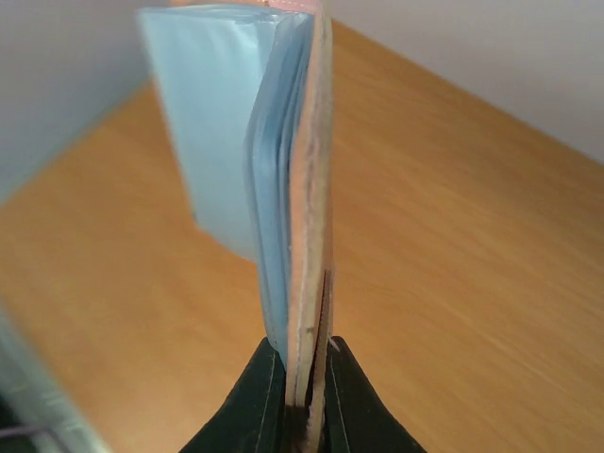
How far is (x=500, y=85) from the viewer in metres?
0.539

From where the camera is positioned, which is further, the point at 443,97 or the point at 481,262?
the point at 443,97

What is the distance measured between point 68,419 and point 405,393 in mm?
396

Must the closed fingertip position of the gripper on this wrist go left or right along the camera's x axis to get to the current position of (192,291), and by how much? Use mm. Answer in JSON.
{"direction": "left", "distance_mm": 141}

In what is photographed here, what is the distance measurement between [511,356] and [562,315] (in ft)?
0.280

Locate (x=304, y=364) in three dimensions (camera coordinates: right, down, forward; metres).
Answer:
(0.001, 0.024, 0.062)

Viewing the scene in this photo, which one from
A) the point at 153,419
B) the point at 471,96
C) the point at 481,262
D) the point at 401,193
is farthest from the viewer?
the point at 471,96

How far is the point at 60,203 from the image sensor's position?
546 millimetres

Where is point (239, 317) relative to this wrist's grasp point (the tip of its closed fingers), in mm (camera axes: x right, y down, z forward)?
(-77, 85, 374)

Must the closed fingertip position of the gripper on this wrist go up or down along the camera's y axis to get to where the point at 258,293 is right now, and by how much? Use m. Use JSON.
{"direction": "down", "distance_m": 0.057}

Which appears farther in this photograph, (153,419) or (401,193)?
(401,193)

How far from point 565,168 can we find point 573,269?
6.00 inches

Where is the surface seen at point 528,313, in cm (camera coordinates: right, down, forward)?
(28.3, 11.1, 45.5)

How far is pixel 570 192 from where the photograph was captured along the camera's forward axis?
1.686ft

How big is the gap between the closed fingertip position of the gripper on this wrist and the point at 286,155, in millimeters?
58

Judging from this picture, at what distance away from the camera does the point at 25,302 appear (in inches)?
19.29

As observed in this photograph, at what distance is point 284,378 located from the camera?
7.2 cm

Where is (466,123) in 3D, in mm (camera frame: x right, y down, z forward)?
(257, -155, 567)

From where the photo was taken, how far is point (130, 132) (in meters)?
0.589

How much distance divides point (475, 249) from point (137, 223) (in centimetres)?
46.7

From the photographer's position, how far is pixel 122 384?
445 mm

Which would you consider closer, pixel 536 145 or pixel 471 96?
pixel 536 145

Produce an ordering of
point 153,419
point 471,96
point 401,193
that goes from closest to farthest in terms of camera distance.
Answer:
point 153,419, point 401,193, point 471,96

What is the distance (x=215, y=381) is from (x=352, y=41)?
576mm

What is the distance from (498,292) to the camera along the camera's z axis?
1.531 feet

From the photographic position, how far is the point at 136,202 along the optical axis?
54.0cm

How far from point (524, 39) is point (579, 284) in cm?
32.1
